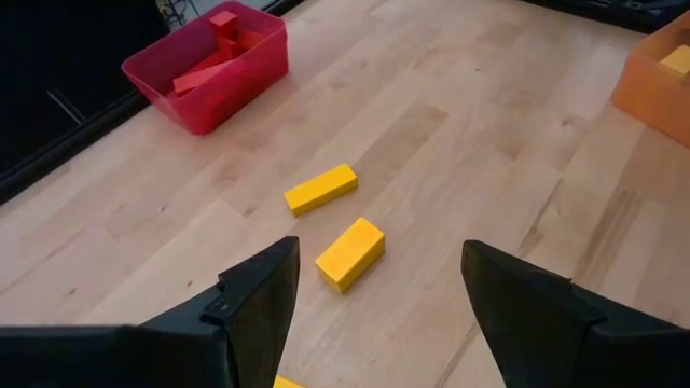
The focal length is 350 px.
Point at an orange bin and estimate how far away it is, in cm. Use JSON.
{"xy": [650, 96], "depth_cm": 36.7}
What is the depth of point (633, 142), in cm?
37.6
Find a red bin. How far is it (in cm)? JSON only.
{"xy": [199, 109], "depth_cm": 41.1}
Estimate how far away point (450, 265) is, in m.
0.316
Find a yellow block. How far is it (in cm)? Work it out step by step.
Position in the image: (358, 247)
Opposite edges: (326, 279), (377, 229)
Size in pixels = √((377 − 326)² + (279 − 229)²) = 71 px
Actual size ≈ 6.2 cm
Depth = focal length × actual size / size in pixels = 350 × 6.2 / 71 = 30.6 cm
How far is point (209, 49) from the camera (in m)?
0.501
